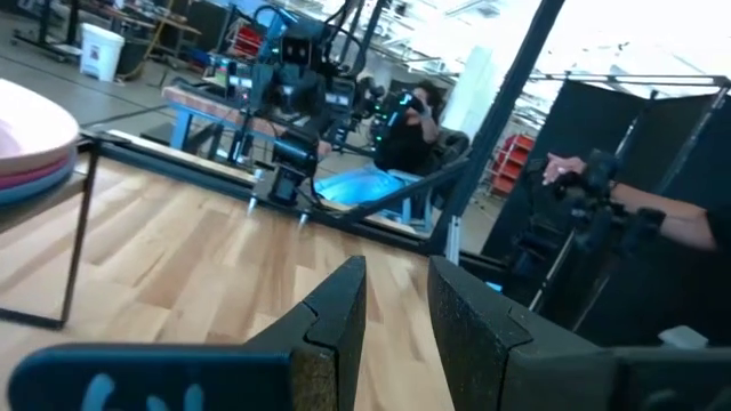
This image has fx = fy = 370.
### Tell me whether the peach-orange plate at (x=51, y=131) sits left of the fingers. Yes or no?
yes

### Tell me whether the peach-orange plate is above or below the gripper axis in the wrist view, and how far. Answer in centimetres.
2.6 up

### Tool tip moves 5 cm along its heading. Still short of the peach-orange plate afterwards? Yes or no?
yes

